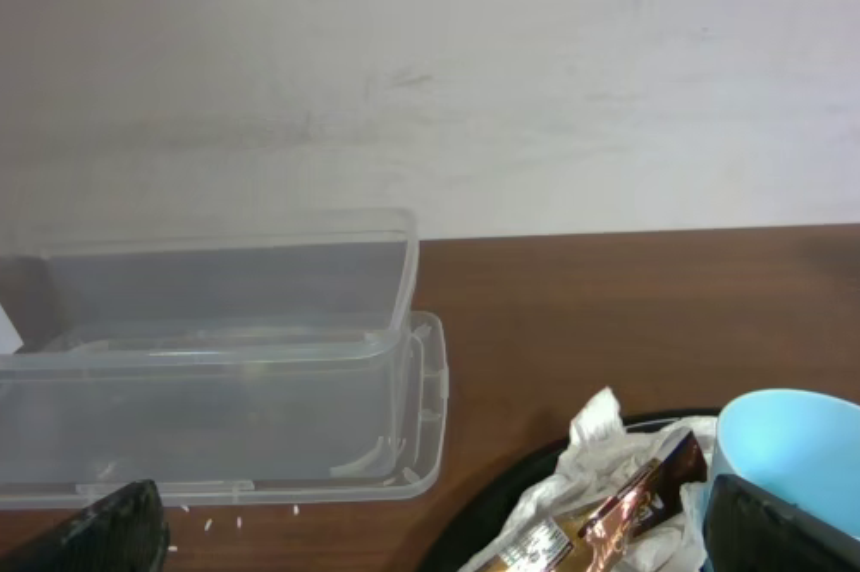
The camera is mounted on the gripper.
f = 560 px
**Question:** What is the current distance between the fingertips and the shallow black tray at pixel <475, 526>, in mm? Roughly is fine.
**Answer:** Around 197 mm to the shallow black tray at pixel <475, 526>.

